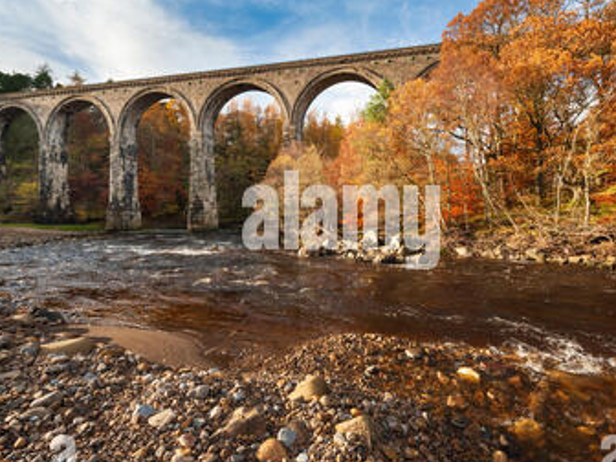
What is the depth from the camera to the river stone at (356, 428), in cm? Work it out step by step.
Edge pixels: (334, 430), (372, 430)
Physical size parallel to the image plane ~ 23.4 cm
Size in pixels = 372 - 334 = 38 px
Focal length ~ 280 px
Distance = focal length * physical size / size in pixels = 280 * 23.4 / 38 = 172.4 cm
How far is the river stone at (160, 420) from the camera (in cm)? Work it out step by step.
Edge pixels: (150, 425), (174, 411)
Physical size parallel to the image plane ~ 18.9 cm
Size in pixels = sqrt((174 - 150)**2 + (425 - 411)**2) = 28 px
Distance = focal length * physical size / size in pixels = 280 * 18.9 / 28 = 189.0 cm
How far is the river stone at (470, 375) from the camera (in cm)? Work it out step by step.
Edge pixels: (457, 369), (481, 379)
Physical size parallel to the image plane ~ 25.7 cm
Size in pixels = sqrt((481 - 457)**2 + (379 - 369)**2) = 26 px
Distance = focal length * physical size / size in pixels = 280 * 25.7 / 26 = 276.8 cm
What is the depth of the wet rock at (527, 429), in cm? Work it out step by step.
Edge pixels: (511, 431), (544, 431)
Physical size parallel to the image plane ~ 24.0 cm
Size in pixels = 544 - 511 = 33 px
Distance = focal length * physical size / size in pixels = 280 * 24.0 / 33 = 203.6 cm
